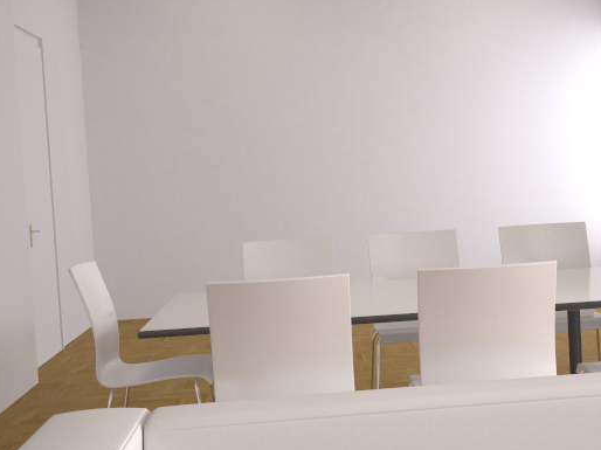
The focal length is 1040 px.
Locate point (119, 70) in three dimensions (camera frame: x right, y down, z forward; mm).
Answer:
(-1671, -1436, 9786)

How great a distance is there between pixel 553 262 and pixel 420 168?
6.45 metres

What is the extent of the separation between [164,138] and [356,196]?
1878mm

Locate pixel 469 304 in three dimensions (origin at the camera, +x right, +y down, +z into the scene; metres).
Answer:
(0.57, 0.27, 3.46)

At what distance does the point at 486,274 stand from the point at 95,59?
7.06 meters

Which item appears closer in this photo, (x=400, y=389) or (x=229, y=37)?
(x=400, y=389)

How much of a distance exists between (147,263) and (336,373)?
653 cm

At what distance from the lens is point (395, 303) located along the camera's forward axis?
418 cm

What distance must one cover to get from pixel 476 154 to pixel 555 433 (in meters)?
8.20

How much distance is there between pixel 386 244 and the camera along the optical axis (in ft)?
18.0

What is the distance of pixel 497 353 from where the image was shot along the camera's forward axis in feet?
11.5

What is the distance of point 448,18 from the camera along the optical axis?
9.77 metres

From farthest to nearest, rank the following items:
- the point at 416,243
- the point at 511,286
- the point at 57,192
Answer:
the point at 57,192 → the point at 416,243 → the point at 511,286

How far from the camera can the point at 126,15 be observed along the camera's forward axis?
976 cm

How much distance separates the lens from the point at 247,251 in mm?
5460

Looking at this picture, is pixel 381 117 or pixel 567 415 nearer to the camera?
pixel 567 415

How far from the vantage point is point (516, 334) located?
11.5ft

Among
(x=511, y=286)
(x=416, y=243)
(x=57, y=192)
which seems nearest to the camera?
(x=511, y=286)

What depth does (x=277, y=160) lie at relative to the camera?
387 inches

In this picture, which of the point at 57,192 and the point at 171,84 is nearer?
the point at 57,192

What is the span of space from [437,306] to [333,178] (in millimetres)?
6409

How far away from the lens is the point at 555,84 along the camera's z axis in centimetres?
980

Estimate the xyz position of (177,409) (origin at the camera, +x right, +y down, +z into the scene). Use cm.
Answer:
(-22, 33, 188)
